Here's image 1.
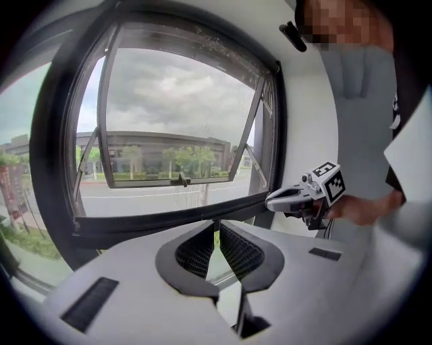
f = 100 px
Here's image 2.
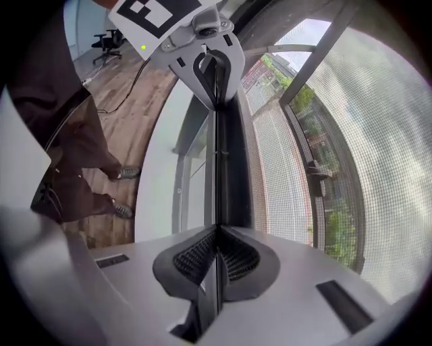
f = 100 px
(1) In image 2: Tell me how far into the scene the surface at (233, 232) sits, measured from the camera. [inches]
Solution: That's 3.3 inches.
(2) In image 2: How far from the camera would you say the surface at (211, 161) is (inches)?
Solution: Around 5.3 inches.
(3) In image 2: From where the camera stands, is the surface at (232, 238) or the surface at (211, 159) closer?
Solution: It looks like the surface at (232, 238) is nearer.
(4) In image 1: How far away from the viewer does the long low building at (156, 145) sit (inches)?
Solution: The long low building at (156, 145) sits about 18.2 inches away.
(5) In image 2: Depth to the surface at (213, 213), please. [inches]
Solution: Estimated at 4.7 inches.
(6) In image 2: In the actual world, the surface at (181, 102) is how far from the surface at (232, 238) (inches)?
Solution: ~61.3 inches
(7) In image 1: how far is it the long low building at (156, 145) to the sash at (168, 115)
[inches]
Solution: Close to 6.3 inches.
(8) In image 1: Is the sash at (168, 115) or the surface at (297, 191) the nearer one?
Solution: The surface at (297, 191) is nearer.
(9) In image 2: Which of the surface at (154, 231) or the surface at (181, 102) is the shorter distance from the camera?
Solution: The surface at (154, 231).
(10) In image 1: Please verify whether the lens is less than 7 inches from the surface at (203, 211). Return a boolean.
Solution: False
